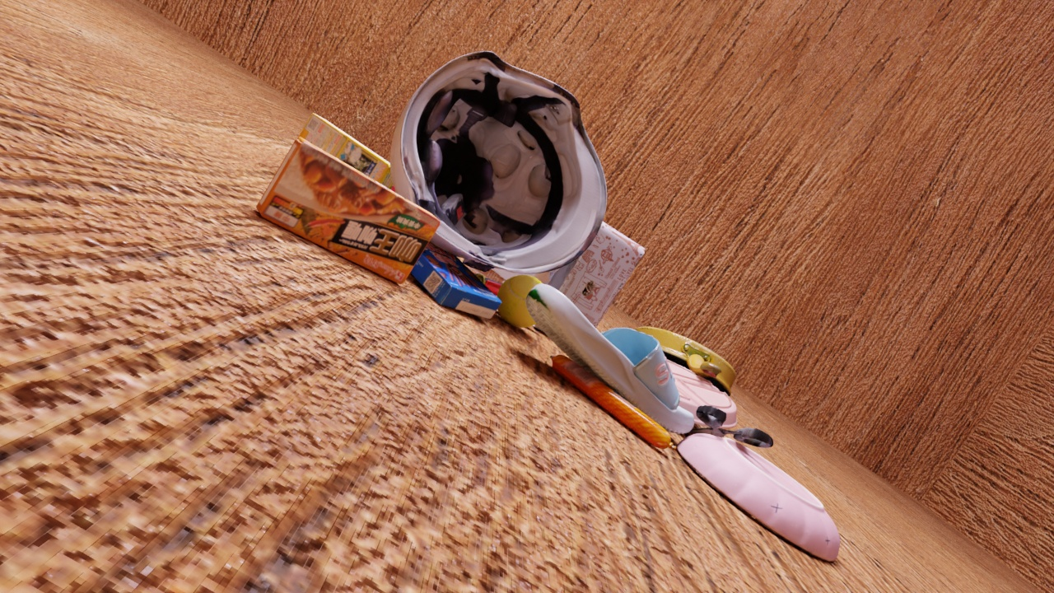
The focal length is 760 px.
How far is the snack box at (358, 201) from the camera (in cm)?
69.5
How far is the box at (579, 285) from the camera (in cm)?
111.7
